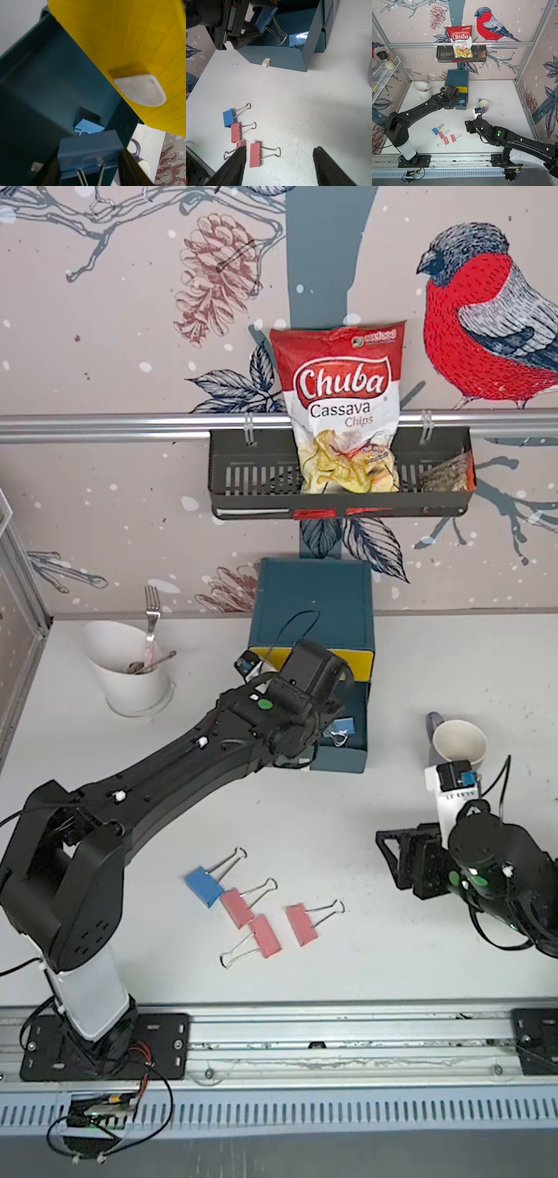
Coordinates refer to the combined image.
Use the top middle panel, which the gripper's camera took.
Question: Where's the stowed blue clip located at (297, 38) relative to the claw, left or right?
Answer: Aligning the TCP with the stowed blue clip located at (297, 38) requires a shift to the right.

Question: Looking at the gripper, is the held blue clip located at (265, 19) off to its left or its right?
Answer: With respect to the fingers, the held blue clip located at (265, 19) is located on the left.

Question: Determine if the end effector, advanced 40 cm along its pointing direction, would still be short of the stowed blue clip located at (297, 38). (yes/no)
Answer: no

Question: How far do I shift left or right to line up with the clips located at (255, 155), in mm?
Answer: Compared with the fingertips, the clips located at (255, 155) sits off to the side by 62 mm left.

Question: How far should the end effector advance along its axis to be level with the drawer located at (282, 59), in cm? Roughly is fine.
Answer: For the fingertips to be even with the drawer located at (282, 59), the arm must advance 17 cm.

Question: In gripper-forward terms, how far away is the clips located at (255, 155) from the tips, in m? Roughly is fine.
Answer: The fingertips would draw level with the clips located at (255, 155) after a forward move of 0.11 m.

